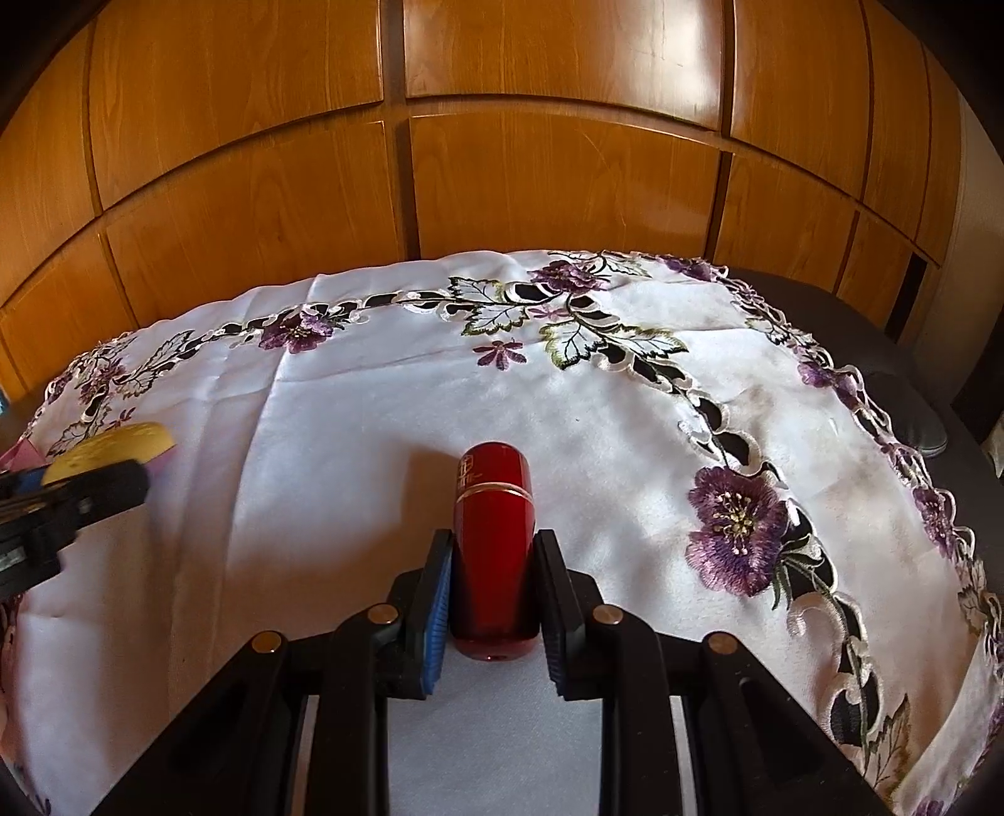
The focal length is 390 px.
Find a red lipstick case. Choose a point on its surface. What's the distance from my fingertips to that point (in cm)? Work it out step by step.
Where the fingertips would meet: pixel (496, 545), depth ≈ 12.9 cm
Red lipstick case: pixel (495, 553), depth ≈ 10.5 cm
Forward = object depth - fingertip depth = 10.5 - 12.9 = -2.4 cm
Right of the fingertips ≈ -0.1 cm
Down from the fingertips ≈ -0.4 cm
Total distance = sqrt(forward^2 + right^2 + down^2) = sqrt((-2.4)^2 + (-0.1)^2 + (-0.4)^2) = 2.4 cm
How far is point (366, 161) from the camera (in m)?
0.294
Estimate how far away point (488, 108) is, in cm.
27.6
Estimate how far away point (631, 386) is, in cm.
19.3
